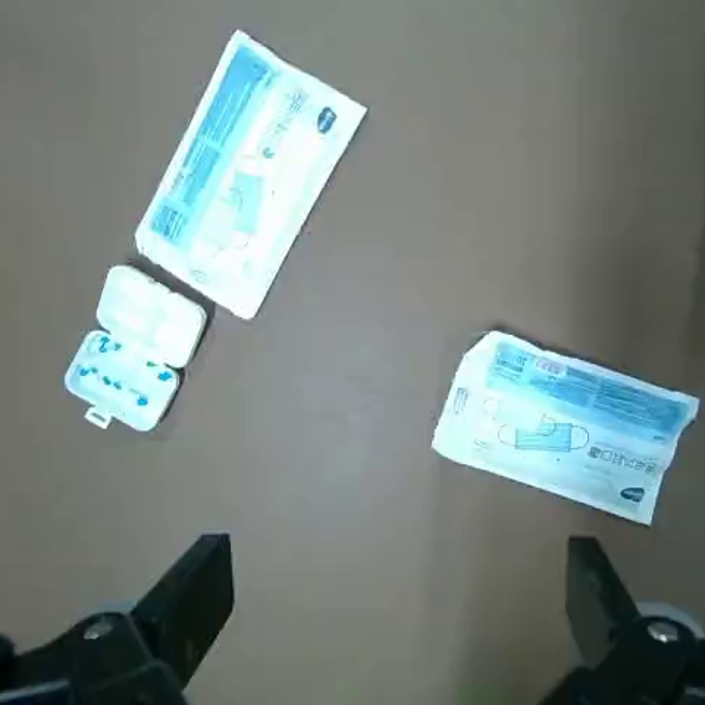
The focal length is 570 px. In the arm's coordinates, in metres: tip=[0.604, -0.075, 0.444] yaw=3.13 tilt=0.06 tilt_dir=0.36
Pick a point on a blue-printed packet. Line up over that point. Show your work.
Blue-printed packet: at (566, 426)
Spot straight below the gripper: (457, 346)
Gap right in the picture ≈ 0.111 m
Gap up in the picture ≈ -0.081 m
Picture right, in the arm's axes = (cos(yaw), sin(yaw)) = (cos(3.13), sin(3.13)) = (-1.000, 0.012)
Picture up, in the arm's axes = (-sin(yaw), cos(yaw)) = (-0.012, -1.000)
Move = gap right × picture right + gap up × picture up = 0.111 × (-1.000, 0.012) + (-0.081) × (-0.012, -1.000) = (-0.110, 0.082) m
Goal = tip + move = (0.604, -0.075) + (-0.110, 0.082) = (0.494, 0.007) m
Distance to move = √((-0.110)² + 0.082²) = 0.137 m
Lined up to begin with (within 0.02 m)? 0.137 ≥ 0.02, so no
